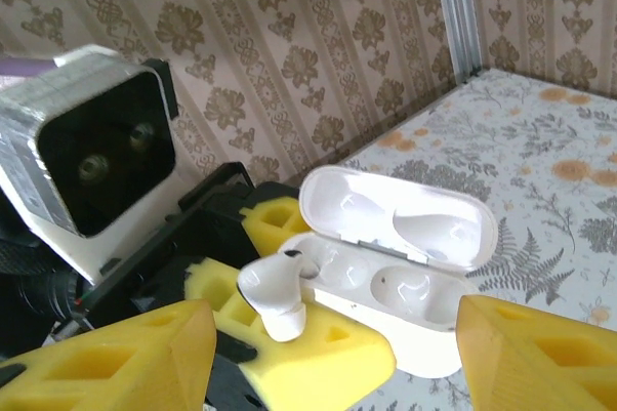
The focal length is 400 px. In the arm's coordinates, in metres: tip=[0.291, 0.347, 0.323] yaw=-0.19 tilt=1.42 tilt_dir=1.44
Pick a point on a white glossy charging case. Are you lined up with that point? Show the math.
White glossy charging case: pixel (393, 244)
Spot straight below the gripper: (357, 354)
Error right in the image: about 0.016 m
Error up in the image: about 0.024 m
Image right, in the arm's axes = (cos(yaw), sin(yaw)) = (cos(-0.19), sin(-0.19)) = (0.982, -0.189)
Image up, in the arm's axes = (-sin(yaw), cos(yaw)) = (0.189, 0.982)
Move = error right * image right + error up * image up = 0.016 * (0.982, -0.189) + 0.024 * (0.189, 0.982) = (0.020, 0.021) m
Target = tip + move = (0.291, 0.347) + (0.020, 0.021) = (0.311, 0.368) m
Length of the move = sqrt(0.020^2 + 0.021^2) = 0.029 m
Lined up (within 0.02 m)? 0.029 >= 0.02, so no
